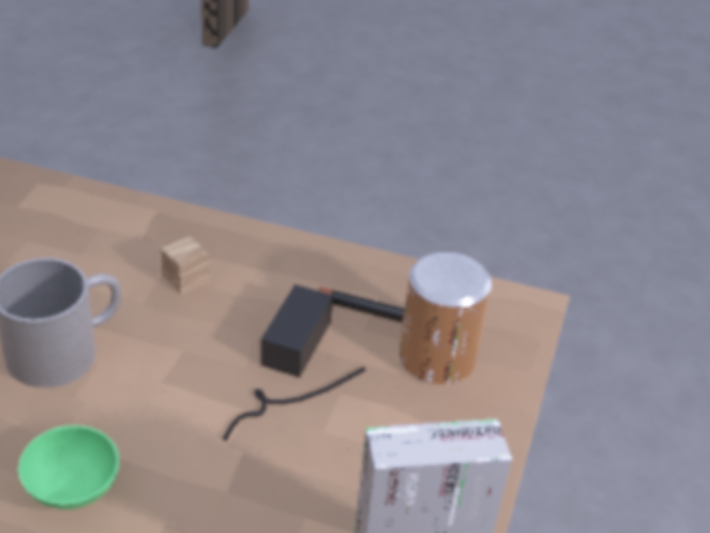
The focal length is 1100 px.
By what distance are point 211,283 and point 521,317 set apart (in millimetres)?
322

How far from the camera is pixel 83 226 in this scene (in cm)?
121.6

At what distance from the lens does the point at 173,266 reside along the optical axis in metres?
1.12

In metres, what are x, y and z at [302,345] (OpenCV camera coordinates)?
(-0.049, 0.075, 1.044)

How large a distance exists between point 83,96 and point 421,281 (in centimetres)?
189.0

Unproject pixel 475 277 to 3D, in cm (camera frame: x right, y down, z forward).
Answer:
(10.8, 1.0, 102.3)

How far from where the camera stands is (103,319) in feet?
3.51

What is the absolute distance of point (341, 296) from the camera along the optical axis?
113.3 cm

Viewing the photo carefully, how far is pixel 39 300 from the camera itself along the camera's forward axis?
41.93 inches

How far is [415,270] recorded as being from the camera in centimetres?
102.4

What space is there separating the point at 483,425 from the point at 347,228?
1.59 m

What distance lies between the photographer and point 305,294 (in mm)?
1099

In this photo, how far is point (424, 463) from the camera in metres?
0.76
